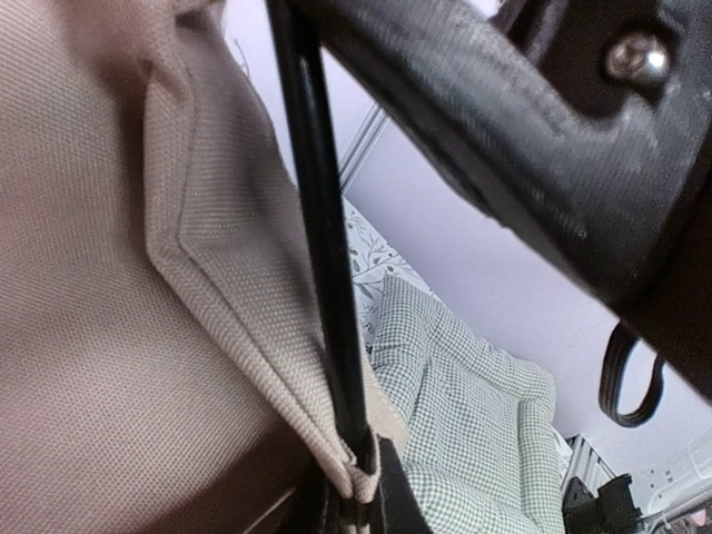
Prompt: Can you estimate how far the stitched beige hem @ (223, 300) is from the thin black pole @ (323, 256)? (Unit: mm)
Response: Somewhere around 21 mm.

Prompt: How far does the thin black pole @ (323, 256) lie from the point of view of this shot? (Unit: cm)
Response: 6.4 cm, roughly.

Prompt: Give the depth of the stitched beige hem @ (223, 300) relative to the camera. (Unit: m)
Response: About 0.067 m.

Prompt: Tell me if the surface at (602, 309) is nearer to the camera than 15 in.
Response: No.

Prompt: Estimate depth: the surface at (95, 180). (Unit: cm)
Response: The surface at (95, 180) sits about 6.8 cm away.

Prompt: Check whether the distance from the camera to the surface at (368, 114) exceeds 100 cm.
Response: No.

